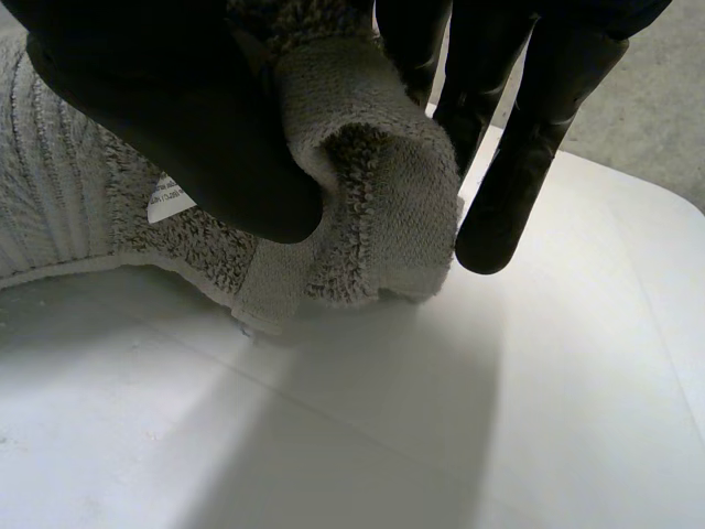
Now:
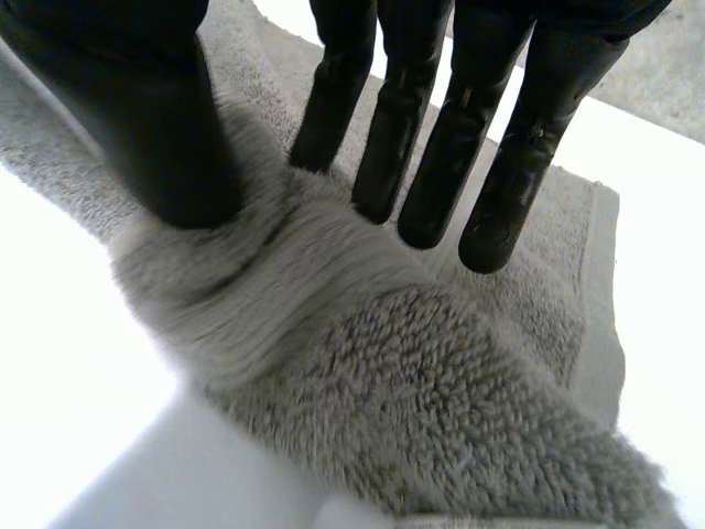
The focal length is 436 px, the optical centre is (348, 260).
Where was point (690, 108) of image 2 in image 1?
[586, 132]
